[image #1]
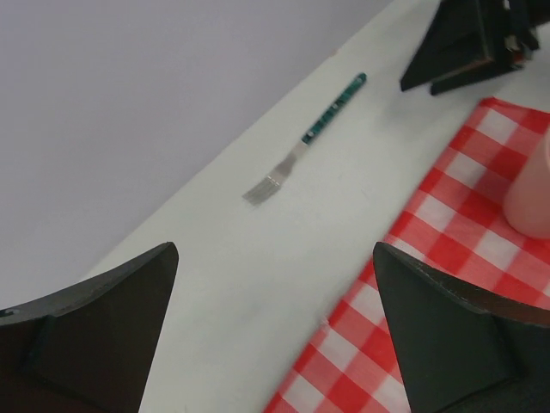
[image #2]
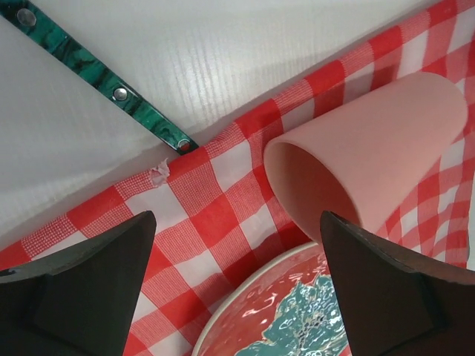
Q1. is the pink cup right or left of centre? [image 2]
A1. right

